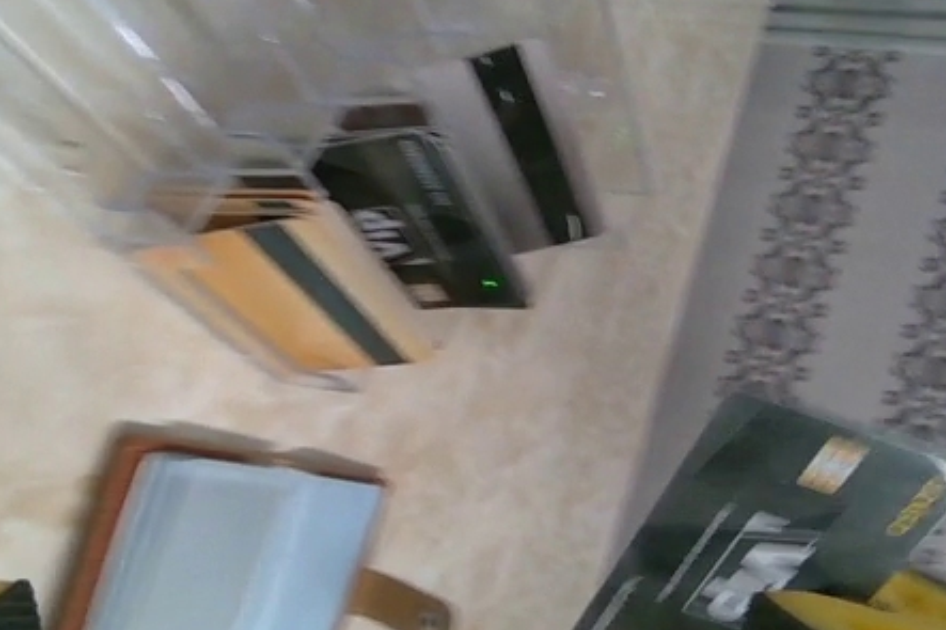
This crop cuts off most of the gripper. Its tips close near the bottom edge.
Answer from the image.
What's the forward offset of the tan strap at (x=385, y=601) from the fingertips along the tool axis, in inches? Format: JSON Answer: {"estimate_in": 8.2}
